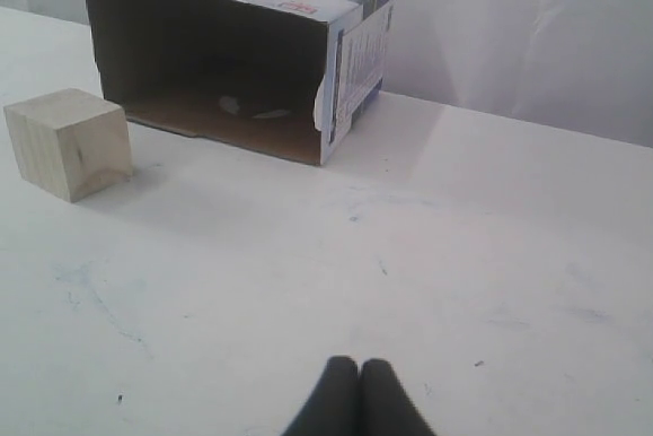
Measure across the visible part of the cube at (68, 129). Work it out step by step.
Physical size ≈ 8.8 cm
Opposite edges: (58, 92), (86, 195)
Size in pixels = √((86 - 58)² + (195 - 92)²) = 107 px
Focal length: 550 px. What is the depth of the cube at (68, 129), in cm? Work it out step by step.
Distance from the camera = focal length × physical size / size in pixels = 550 × 8.8 / 107 = 45.2 cm
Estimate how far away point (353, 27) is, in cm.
52.0
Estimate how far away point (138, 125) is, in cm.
57.3
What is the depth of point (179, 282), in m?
0.380
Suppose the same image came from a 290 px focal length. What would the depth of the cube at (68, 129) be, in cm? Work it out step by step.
Distance from the camera = focal length × physical size / size in pixels = 290 × 8.8 / 107 = 23.9 cm
